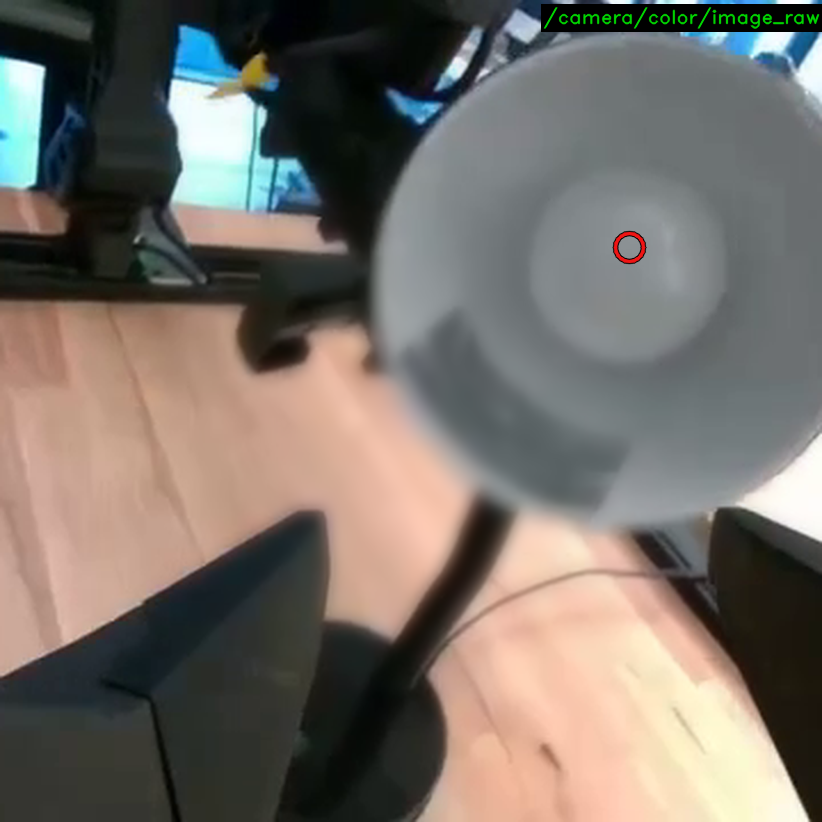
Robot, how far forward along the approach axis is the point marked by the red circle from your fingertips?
0.131 m
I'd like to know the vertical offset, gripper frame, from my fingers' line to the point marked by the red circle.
up: 0.024 m
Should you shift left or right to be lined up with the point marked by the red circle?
right
